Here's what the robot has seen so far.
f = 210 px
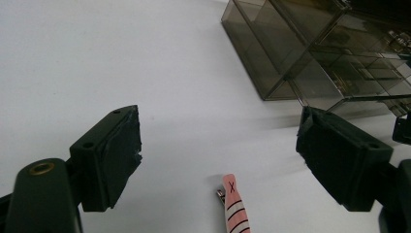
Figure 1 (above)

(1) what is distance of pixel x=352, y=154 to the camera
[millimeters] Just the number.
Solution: 69
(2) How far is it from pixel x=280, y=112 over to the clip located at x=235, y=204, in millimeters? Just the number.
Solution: 118
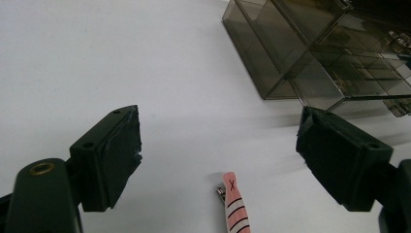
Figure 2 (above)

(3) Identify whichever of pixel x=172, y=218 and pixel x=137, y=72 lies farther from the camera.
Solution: pixel x=137, y=72
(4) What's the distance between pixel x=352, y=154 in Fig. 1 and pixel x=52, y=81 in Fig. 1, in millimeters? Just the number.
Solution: 184
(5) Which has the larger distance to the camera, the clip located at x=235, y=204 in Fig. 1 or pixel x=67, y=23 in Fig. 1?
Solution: pixel x=67, y=23 in Fig. 1
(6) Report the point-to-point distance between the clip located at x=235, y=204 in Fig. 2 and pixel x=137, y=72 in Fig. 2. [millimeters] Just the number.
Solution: 132
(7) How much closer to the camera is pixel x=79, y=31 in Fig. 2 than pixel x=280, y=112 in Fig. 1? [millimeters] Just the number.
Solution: 34
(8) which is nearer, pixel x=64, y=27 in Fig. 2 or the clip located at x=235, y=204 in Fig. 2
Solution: clip located at x=235, y=204 in Fig. 2
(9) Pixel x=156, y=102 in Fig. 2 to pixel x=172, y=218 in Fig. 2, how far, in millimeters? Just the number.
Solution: 89
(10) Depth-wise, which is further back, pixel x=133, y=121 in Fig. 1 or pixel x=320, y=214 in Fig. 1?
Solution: pixel x=320, y=214 in Fig. 1
